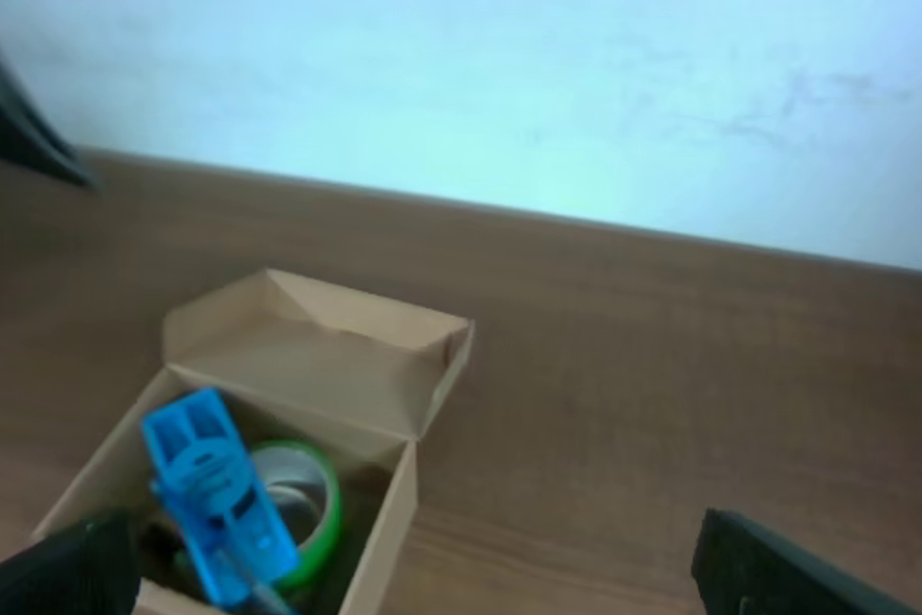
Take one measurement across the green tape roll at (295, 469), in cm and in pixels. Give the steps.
Physical size ≈ 9.1 cm
Edge pixels: (289, 440), (315, 578)
Size in pixels = √((315 − 289)² + (578 − 440)²) = 140 px
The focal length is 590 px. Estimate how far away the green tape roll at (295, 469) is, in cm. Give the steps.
Depth = focal length × physical size / size in pixels = 590 × 9.1 / 140 = 38.4 cm
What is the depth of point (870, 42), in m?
0.497
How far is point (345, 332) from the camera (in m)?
0.523
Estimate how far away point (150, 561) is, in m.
0.425
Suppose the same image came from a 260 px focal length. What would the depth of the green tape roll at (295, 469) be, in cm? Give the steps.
Depth = focal length × physical size / size in pixels = 260 × 9.1 / 140 = 16.9 cm
